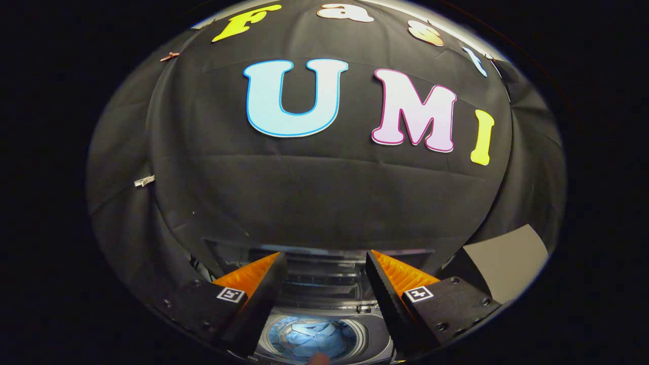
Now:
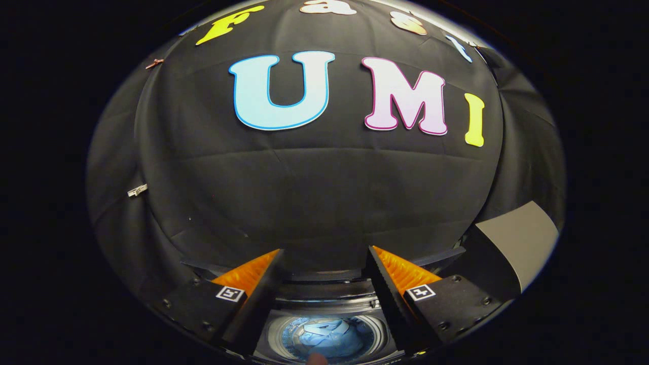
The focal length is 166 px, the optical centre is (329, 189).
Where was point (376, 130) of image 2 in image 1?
[382, 144]
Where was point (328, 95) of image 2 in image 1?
[338, 105]
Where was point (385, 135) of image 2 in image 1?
[390, 149]
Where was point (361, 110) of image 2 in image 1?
[369, 123]
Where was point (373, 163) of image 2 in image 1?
[374, 171]
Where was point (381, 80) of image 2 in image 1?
[392, 94]
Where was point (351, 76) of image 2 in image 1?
[363, 88]
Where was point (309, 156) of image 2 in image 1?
[317, 162]
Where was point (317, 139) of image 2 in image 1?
[325, 146]
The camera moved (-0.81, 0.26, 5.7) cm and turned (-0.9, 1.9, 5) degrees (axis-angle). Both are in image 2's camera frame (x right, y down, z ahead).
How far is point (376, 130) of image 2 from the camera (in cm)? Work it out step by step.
Same point in image 1: (382, 144)
Lens distortion: too large to triangulate
Estimated depth ≈ 46.2 cm
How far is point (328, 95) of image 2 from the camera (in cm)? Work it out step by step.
Same point in image 1: (338, 105)
Lens distortion: too large to triangulate
Estimated depth ≈ 40.4 cm
